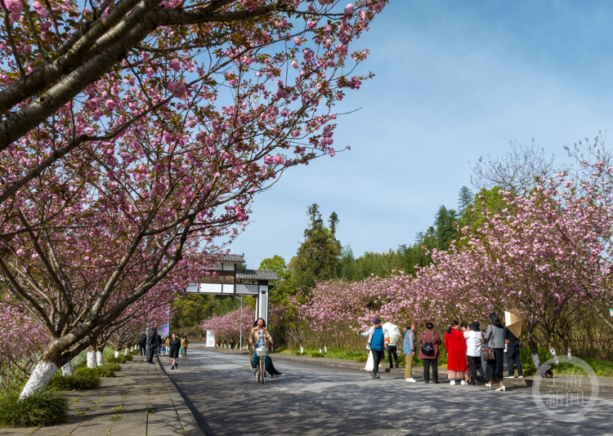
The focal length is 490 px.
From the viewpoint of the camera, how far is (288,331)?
5000cm

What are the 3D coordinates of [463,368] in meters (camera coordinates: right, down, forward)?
(4.58, 4.39, 14.34)

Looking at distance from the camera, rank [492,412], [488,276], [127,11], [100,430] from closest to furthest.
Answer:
[127,11]
[100,430]
[492,412]
[488,276]

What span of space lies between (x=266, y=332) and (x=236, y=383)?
1.86 m

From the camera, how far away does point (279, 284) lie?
56.4 metres

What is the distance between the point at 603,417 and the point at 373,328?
8.65 meters

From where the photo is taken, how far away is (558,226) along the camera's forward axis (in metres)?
14.3

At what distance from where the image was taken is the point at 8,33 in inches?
153

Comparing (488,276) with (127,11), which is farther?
(488,276)

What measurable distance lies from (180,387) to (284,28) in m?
11.2

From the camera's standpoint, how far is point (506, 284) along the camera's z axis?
16938 mm

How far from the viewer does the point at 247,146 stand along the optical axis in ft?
27.5

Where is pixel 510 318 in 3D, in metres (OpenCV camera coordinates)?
(5.66, 2.78, 13.68)

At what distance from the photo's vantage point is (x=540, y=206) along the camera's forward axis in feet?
50.3

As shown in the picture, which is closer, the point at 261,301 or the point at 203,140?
the point at 203,140

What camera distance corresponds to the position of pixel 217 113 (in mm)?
8312

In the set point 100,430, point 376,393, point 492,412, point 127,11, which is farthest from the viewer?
point 376,393

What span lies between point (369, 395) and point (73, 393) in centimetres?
665

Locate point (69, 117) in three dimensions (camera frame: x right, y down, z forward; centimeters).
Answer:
(-406, -172, 847)

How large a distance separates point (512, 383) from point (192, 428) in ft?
33.6

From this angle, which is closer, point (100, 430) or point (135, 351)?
point (100, 430)

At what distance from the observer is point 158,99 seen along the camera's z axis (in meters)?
8.41

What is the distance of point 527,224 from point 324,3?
1325 cm
